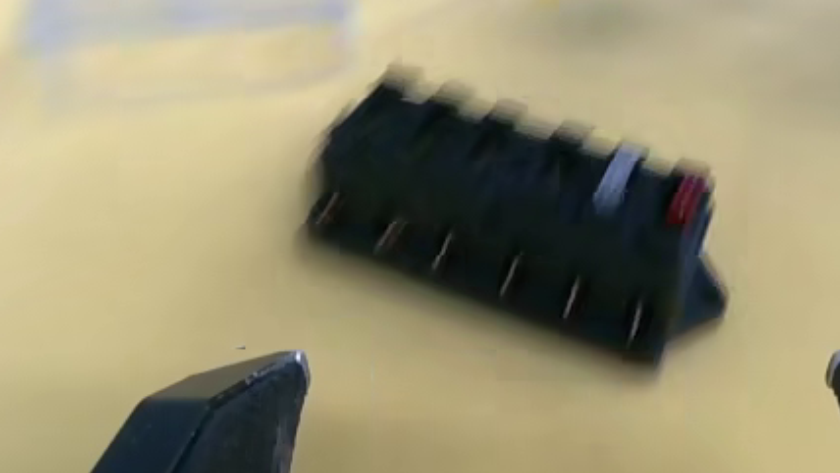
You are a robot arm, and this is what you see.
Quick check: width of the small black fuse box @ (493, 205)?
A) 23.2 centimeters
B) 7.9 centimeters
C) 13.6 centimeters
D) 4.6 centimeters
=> D
